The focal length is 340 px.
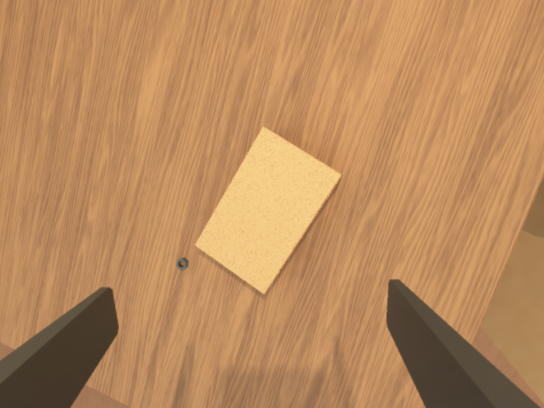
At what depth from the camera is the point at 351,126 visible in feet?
0.891

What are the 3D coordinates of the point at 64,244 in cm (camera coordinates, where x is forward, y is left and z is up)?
(34.9, 21.3, -4.2)

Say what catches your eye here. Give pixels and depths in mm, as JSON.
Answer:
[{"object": "nut", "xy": [180, 265], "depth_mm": 316}, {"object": "box", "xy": [267, 209], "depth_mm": 264}]

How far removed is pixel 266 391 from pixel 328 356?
2.74 inches

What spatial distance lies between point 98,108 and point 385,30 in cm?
26.6

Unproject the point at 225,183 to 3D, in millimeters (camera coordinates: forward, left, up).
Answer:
(301, 41, 18)

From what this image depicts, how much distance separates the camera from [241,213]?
0.269 metres

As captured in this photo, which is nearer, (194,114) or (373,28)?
(373,28)

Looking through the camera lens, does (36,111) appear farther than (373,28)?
Yes

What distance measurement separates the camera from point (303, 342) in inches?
11.69

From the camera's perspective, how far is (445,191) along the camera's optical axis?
25.9 cm

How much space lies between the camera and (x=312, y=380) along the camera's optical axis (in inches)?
11.73

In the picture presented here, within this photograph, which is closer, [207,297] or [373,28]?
[373,28]

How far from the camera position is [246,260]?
272 millimetres

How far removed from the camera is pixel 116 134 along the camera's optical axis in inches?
12.71

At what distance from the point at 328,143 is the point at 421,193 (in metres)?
0.082

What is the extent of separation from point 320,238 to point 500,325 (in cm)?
81.0

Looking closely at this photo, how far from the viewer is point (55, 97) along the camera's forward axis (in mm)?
336
